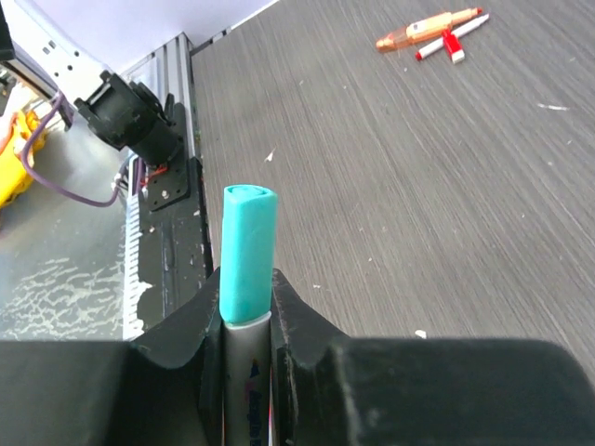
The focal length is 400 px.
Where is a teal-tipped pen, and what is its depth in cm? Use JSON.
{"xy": [249, 200], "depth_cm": 8.3}
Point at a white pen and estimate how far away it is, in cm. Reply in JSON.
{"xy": [480, 20], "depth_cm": 43.9}
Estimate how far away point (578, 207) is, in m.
0.315
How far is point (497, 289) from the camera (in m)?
0.317
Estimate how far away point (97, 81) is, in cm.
48.1
